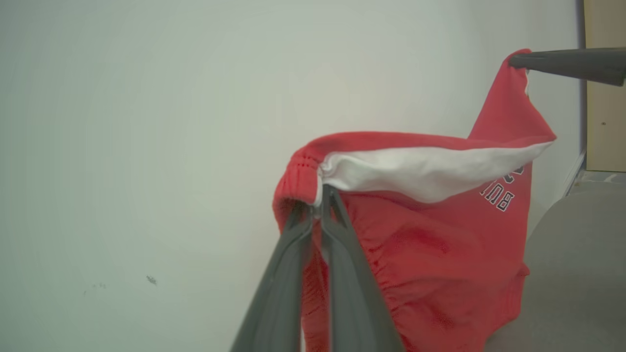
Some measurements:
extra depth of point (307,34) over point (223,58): 69 mm
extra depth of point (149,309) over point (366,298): 129 mm
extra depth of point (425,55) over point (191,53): 230 mm
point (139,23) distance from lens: 178 mm
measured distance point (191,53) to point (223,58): 27 mm
